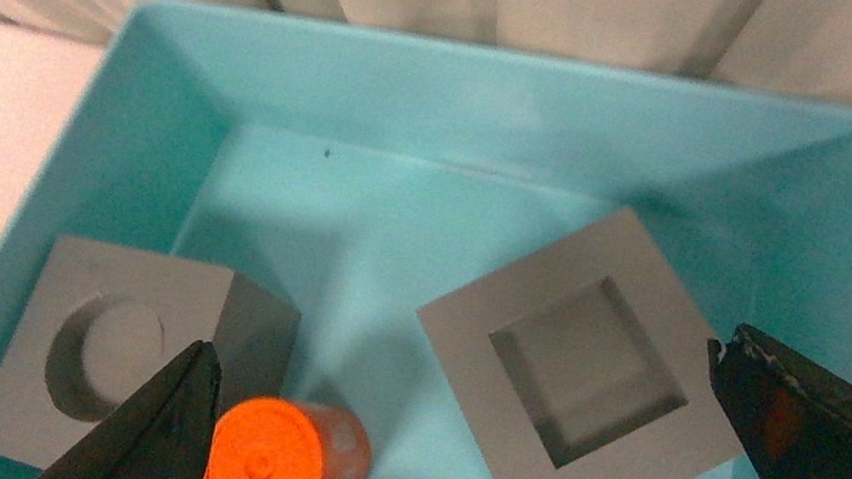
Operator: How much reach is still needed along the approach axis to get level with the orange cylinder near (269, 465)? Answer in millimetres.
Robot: Estimated 66 mm.
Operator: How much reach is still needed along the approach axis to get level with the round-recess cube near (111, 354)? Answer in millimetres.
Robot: Estimated 120 mm.
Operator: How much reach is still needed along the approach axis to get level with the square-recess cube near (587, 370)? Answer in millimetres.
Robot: Estimated 85 mm.
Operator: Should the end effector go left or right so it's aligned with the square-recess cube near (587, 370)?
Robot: The answer is right.
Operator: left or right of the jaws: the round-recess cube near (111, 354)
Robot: For the round-recess cube near (111, 354), it's left.
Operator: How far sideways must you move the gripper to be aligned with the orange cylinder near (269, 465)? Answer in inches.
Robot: Just about 2.0 in left.
